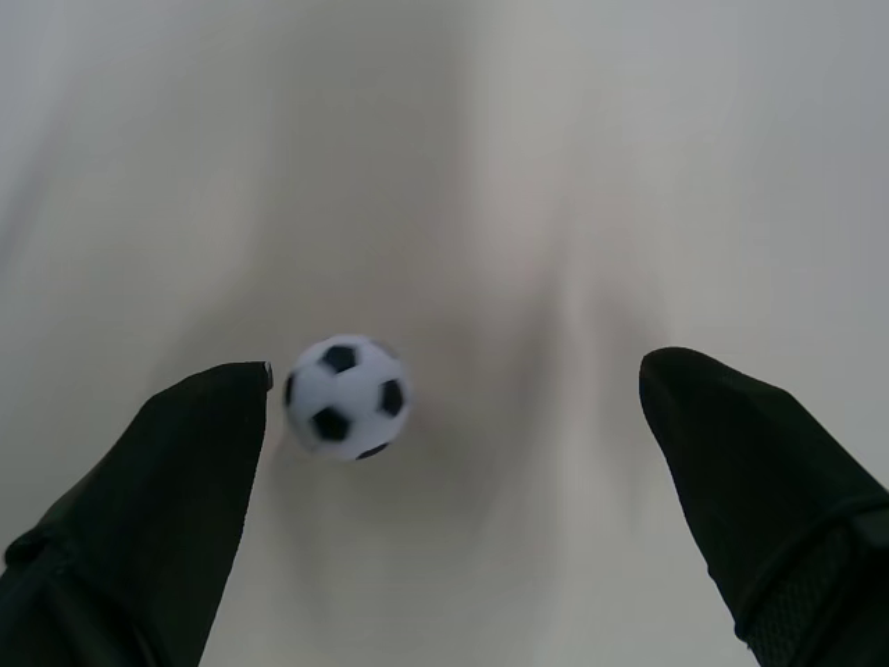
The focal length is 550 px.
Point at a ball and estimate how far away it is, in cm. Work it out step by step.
Location: (346, 396)
Edges: (284, 398), (410, 398)
Apparent span = 410 - 284 = 126 px
True span ≈ 2.2 cm
Depth = focal length · true span / apparent span = 550 · 2.2 / 126 = 9.6 cm
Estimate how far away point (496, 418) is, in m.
0.118
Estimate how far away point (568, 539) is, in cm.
11.0
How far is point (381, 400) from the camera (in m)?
0.093
